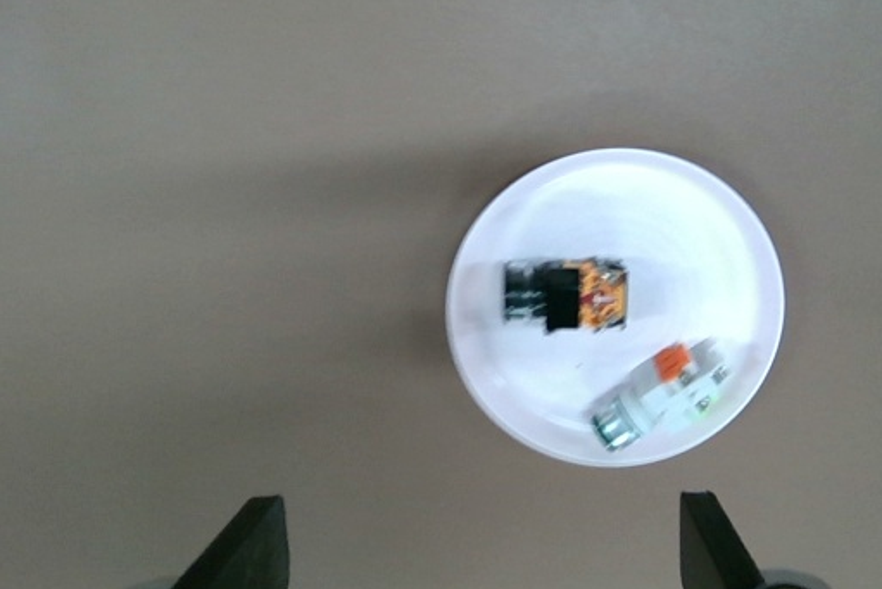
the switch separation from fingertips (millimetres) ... 200
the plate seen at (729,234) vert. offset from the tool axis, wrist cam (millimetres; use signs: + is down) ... -51
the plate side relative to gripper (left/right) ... right
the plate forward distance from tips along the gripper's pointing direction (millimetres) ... 212
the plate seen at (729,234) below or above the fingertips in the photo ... above
